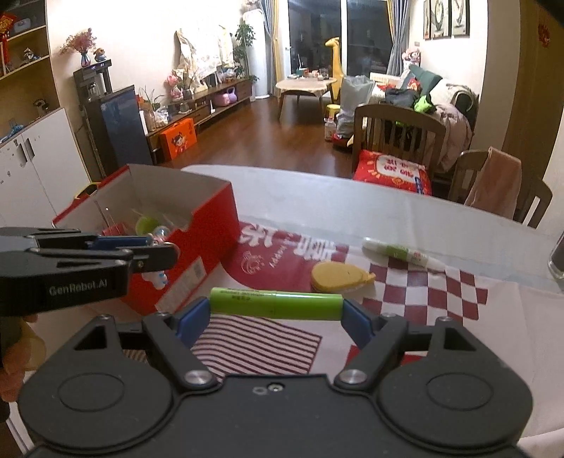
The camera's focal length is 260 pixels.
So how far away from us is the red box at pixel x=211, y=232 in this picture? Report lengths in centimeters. 35.7 cm
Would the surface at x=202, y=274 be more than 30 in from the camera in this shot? no
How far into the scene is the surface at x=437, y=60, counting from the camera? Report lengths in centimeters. 215.1 cm
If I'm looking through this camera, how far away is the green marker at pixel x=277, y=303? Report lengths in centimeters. 13.2 cm
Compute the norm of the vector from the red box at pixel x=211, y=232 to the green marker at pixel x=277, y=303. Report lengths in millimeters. 247 mm
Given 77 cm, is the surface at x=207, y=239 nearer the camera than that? yes
